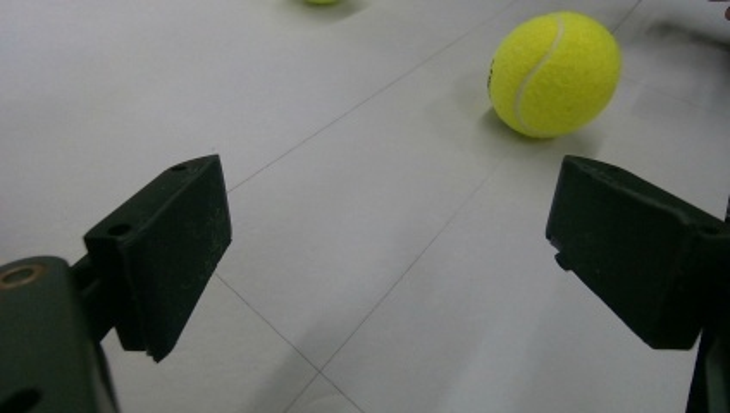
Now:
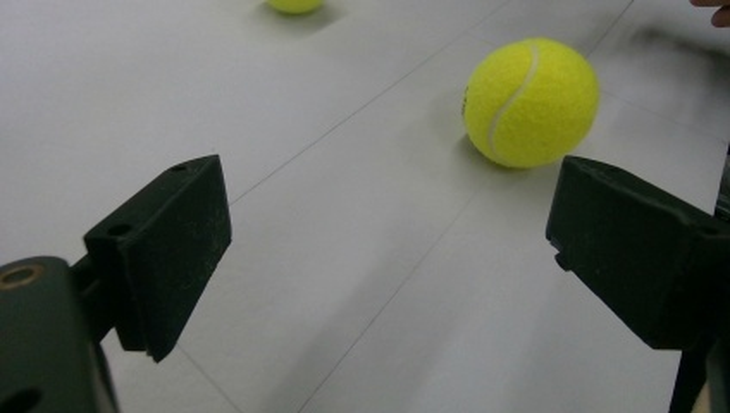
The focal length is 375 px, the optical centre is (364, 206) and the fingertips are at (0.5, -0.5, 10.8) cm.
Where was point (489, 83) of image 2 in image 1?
[517, 52]
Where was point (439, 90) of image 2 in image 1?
[461, 72]
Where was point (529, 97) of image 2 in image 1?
[555, 62]
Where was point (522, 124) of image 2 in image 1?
[549, 89]
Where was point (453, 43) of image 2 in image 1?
[472, 32]
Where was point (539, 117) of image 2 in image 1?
[565, 81]
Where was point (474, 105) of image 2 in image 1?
[501, 75]
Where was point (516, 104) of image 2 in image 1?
[543, 70]
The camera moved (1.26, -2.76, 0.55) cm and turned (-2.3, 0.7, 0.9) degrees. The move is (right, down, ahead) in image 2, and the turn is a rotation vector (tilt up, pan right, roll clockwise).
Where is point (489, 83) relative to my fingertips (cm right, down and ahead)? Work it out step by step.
In image 1: (517, 52)
Lens distortion: small
With the camera's turn undone = (517, 52) rotated by (2.3, -0.7, -0.9) degrees = (512, 33)
Shift in y = 33 − 83 = -50 px
Pixels from centre = 33 − 206 = -173 px
Depth = (focal length × move down − pixels from centre × move ahead) ÷ shift = (375 × (-2.76) − (-173) × 0.55) ÷ (-50) = (-1035 − (-95.15)) ÷ (-50) = -939.85 ÷ (-50) = 18.8 cm
Right of the camera = (x − centre x) × depth ÷ focal length = (489 − 364) × 18.8 ÷ 375 = 6.3 cm
Down from the camera = (y − centre y) × depth ÷ focal length = (83 − 206) × 18.8 ÷ 375 = -6.2 cm
From the fingertips = (right, down, depth) − fingertips = (6.3, -6.2, 18.8) − (0.5, -0.5, 10.8) = (5.8, -5.7, 8.0) cm
Between the fingers? no
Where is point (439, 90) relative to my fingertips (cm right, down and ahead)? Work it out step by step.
In image 1: (461, 72)
Lens distortion: small
With the camera's turn undone = (461, 72) rotated by (2.3, -0.7, -0.9) degrees = (455, 54)
Shift in y = 54 − 90 = -36 px
Pixels from centre = 54 − 206 = -152 px
Depth = (focal length × move down − pixels from centre × move ahead) ÷ shift = (375 × (-2.76) − (-152) × 0.55) ÷ (-36) = (-1035 − (-83.6)) ÷ (-36) = -951.4 ÷ (-36) = 26.4 cm
Right of the camera = (x − centre x) × depth ÷ focal length = (439 − 364) × 26.4 ÷ 375 = 5.3 cm
Down from the camera = (y − centre y) × depth ÷ focal length = (90 − 206) × 26.4 ÷ 375 = -8.2 cm
From the fingertips = (right, down, depth) − fingertips = (5.3, -8.2, 26.4) − (0.5, -0.5, 10.8) = (4.8, -7.7, 15.6) cm
Between the fingers? no
